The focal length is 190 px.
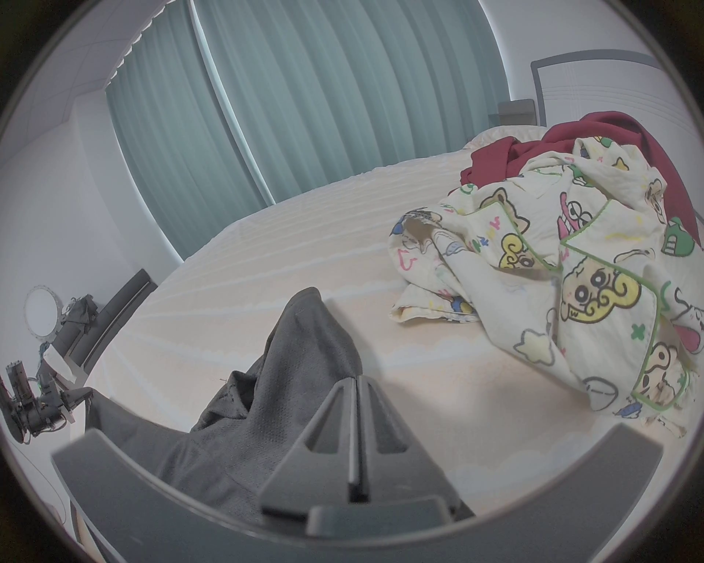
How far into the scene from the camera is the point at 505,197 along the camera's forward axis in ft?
0.369

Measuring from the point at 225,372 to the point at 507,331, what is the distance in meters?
0.232

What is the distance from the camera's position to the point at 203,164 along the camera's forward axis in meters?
1.134

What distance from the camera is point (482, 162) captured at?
0.181 m

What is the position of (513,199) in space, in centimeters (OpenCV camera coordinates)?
(12.0, -6.1, 10.8)

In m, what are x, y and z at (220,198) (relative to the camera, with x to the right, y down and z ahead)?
(-1.114, -0.708, 1.331)

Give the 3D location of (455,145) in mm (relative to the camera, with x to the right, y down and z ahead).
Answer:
(679, -888, 977)

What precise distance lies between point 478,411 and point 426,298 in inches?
3.16

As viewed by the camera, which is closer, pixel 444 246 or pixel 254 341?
pixel 444 246

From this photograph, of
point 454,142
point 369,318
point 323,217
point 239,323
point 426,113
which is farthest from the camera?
point 454,142

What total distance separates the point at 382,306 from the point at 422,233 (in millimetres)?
70

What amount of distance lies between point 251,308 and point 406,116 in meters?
1.316

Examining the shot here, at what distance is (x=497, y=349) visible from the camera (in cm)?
9.8

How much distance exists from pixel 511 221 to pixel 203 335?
0.367m

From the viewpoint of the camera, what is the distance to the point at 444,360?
0.108m

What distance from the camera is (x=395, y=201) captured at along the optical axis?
366mm

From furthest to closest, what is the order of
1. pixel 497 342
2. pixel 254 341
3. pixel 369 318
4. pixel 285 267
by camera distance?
pixel 285 267 > pixel 254 341 > pixel 369 318 > pixel 497 342

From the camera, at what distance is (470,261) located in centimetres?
11.0

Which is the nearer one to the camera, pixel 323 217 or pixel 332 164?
pixel 323 217

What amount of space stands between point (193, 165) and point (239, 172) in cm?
48.9

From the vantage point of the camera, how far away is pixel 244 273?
33.7 centimetres

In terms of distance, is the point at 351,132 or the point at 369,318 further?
the point at 351,132

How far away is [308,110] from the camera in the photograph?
3.002 feet
